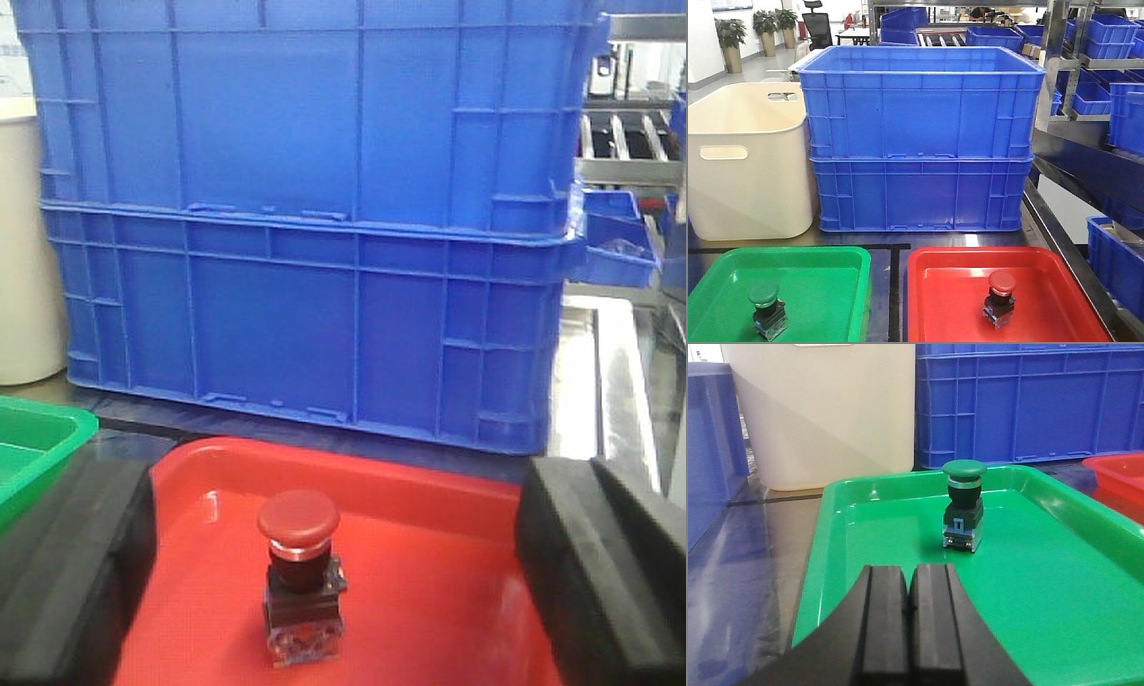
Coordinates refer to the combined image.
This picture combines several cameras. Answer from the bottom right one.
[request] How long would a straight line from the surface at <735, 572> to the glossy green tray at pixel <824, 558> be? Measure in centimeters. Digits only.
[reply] 10.0
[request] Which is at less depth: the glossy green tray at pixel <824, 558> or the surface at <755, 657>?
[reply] surface at <755, 657>
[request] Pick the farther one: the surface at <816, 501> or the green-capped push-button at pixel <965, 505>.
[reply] surface at <816, 501>
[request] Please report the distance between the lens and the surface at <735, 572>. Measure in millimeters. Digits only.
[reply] 298
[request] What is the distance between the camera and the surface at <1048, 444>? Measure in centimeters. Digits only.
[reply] 55.1
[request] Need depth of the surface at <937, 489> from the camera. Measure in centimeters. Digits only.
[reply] 43.6
